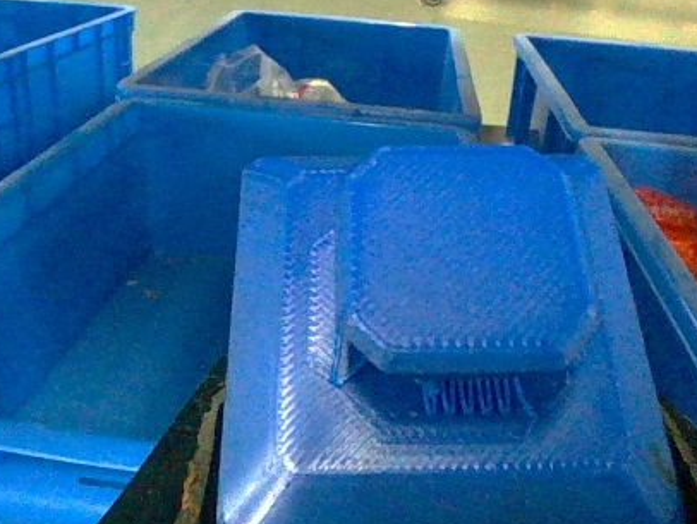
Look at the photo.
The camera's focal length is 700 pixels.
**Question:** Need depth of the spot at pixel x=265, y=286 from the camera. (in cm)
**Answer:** Roughly 7.3 cm from the viewpoint.

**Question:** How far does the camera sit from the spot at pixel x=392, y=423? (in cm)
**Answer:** I'd say 6.6 cm.

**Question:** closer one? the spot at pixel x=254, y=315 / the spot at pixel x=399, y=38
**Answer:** The spot at pixel x=254, y=315 is closer.

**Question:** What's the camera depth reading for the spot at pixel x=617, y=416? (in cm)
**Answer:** Around 6.9 cm.

